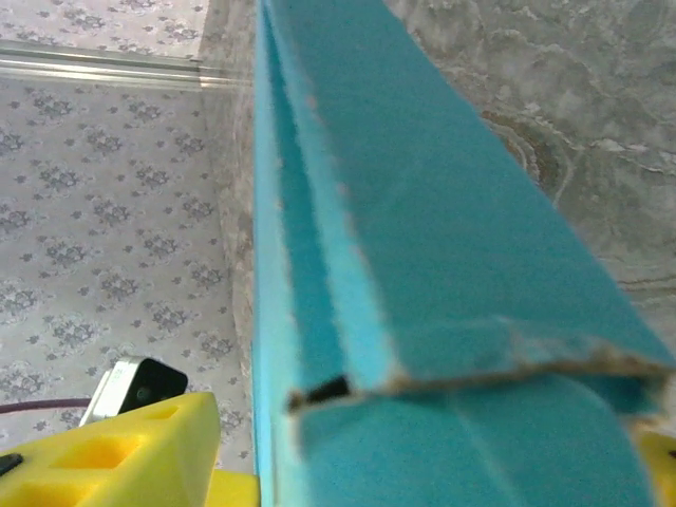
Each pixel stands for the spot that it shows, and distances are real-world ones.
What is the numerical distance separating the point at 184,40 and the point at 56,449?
2.394 ft

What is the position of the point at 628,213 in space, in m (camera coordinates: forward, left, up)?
(0.127, -0.090, 0.013)

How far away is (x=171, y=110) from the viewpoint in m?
0.711

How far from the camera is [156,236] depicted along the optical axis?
25.99 inches

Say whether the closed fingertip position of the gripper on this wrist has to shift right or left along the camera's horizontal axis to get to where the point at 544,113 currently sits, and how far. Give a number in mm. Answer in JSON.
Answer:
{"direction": "right", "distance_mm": 74}

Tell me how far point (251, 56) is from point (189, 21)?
0.263 metres

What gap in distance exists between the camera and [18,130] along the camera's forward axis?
0.606m

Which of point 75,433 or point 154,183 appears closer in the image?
point 75,433

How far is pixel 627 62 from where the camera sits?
0.404ft

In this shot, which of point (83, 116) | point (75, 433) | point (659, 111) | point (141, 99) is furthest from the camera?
point (141, 99)

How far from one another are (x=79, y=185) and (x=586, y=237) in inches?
27.27

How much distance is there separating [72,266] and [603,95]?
2.211 ft

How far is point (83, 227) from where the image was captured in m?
0.618

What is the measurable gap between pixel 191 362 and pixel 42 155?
38.5cm

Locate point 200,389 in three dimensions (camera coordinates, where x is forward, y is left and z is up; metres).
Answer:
(0.641, 0.217, -0.211)

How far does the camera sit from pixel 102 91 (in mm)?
668

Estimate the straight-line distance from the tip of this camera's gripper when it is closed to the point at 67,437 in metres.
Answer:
0.053

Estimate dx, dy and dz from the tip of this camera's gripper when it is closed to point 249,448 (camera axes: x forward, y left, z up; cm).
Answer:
(56.2, 14.4, -27.5)

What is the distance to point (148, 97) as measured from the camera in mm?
698

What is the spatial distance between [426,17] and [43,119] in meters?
0.657

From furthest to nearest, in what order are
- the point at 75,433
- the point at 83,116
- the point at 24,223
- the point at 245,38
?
the point at 83,116
the point at 24,223
the point at 245,38
the point at 75,433

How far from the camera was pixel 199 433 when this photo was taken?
0.083m

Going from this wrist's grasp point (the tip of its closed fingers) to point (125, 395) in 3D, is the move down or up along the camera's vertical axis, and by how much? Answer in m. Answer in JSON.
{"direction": "down", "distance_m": 0.049}

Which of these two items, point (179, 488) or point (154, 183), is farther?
point (154, 183)

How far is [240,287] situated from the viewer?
0.596 metres

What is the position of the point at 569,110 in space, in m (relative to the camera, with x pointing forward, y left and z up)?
(0.141, -0.079, 0.049)

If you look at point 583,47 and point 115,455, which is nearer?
point 115,455
